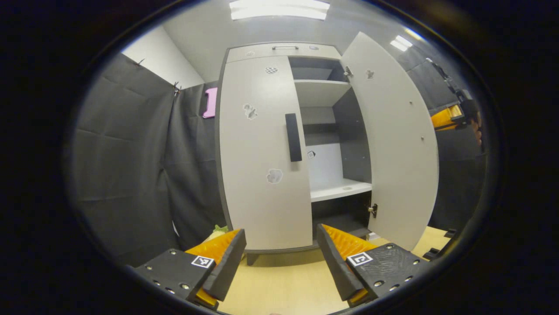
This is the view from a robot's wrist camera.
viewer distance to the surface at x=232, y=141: 16in
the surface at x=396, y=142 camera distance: 11in
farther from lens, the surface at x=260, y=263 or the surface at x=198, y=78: the surface at x=198, y=78
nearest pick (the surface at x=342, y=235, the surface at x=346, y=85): the surface at x=342, y=235
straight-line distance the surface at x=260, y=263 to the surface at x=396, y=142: 29in
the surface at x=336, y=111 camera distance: 27in
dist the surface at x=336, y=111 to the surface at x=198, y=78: 96in
